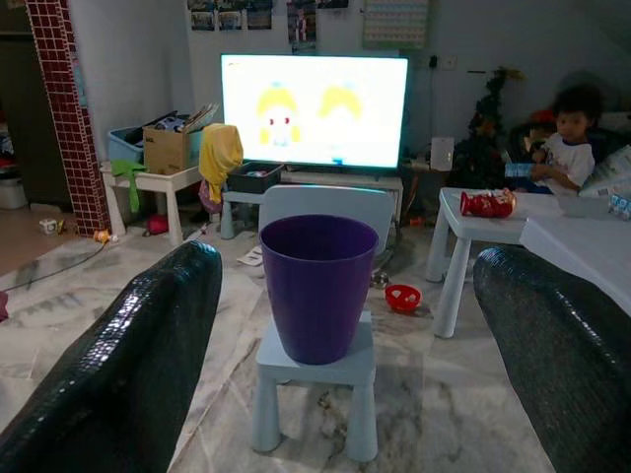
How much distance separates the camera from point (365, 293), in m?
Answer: 0.88 m, roughly.
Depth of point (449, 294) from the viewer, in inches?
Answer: Approximately 57 in.
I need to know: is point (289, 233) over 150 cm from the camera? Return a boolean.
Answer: false
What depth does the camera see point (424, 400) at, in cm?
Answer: Close to 121 cm.
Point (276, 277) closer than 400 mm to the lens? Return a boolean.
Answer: false
